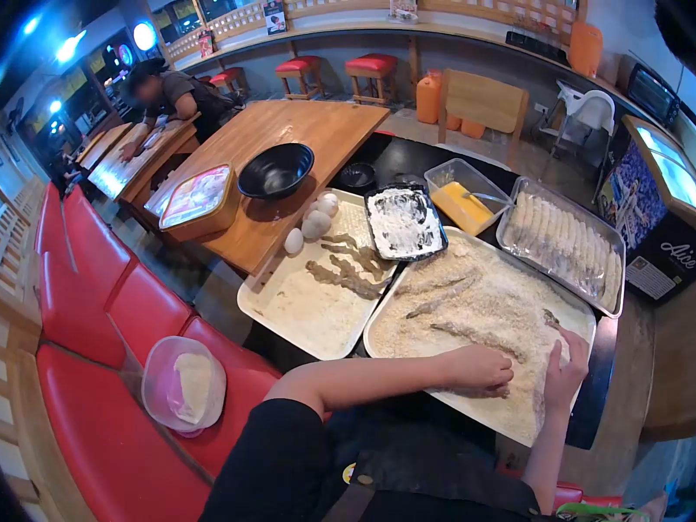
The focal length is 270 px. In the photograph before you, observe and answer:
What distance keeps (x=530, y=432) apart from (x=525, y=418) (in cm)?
3.0

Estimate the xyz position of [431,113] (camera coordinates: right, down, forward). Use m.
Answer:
(0.636, -1.170, 1.788)

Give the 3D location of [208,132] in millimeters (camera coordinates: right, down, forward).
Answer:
(-755, -701, 1174)

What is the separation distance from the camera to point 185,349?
2.167ft

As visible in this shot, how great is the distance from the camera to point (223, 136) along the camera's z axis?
802 mm

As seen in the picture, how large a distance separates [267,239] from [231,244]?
0.084m

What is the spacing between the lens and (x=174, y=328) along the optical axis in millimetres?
790

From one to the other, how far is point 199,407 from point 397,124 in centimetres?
233.9

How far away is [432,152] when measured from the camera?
2.358 feet

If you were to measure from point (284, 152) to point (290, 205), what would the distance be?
0.442 feet

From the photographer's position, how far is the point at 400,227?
525mm

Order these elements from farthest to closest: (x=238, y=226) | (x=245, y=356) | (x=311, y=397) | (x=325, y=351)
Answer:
1. (x=245, y=356)
2. (x=238, y=226)
3. (x=325, y=351)
4. (x=311, y=397)

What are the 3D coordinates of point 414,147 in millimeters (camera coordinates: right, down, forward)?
(193, -338, 723)

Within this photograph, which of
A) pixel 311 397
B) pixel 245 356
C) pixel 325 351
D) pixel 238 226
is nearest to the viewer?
pixel 311 397

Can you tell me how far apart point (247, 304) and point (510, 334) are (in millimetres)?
504

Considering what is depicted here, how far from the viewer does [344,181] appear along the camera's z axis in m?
0.630

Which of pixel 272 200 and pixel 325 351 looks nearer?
pixel 325 351

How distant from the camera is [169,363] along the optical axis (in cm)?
65.8

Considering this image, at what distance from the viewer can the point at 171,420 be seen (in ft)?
1.771

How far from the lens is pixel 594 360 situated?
324 millimetres

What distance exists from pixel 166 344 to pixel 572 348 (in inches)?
40.04

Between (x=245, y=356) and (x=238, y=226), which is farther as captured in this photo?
(x=245, y=356)
